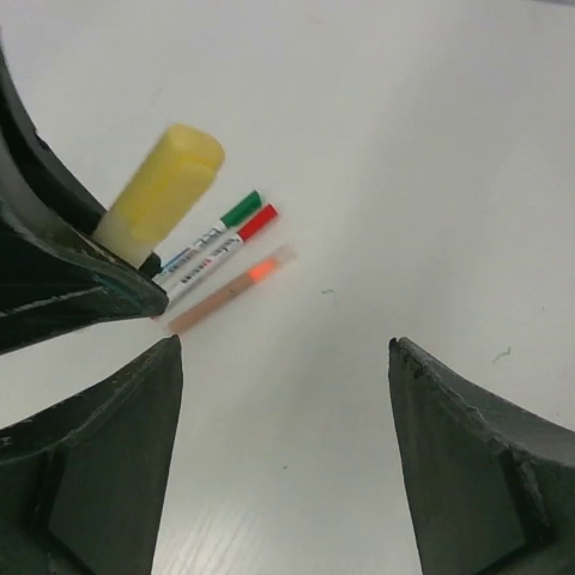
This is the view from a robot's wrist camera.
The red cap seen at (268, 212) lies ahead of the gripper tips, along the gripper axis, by 25 centimetres.
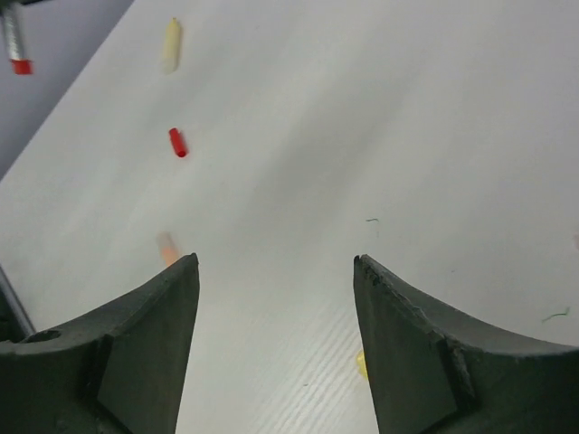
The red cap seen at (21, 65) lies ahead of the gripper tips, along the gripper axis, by 11 centimetres.
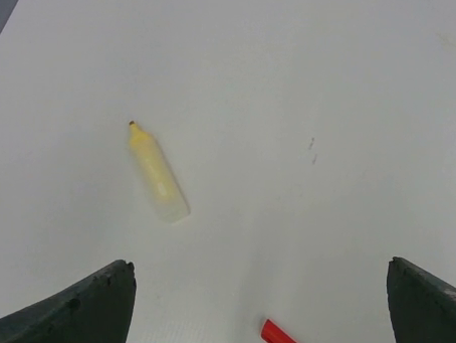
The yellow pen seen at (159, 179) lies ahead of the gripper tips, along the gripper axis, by 18 centimetres.
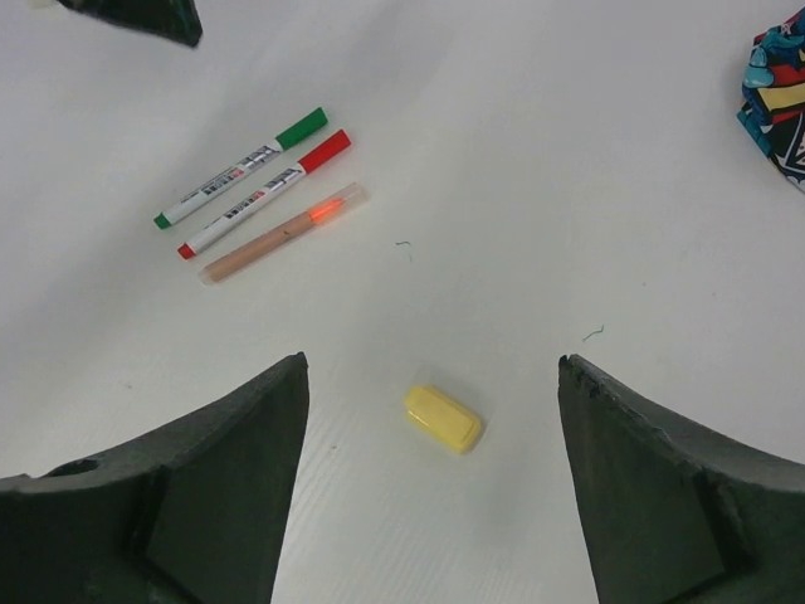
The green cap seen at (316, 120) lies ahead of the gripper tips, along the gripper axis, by 26 centimetres.
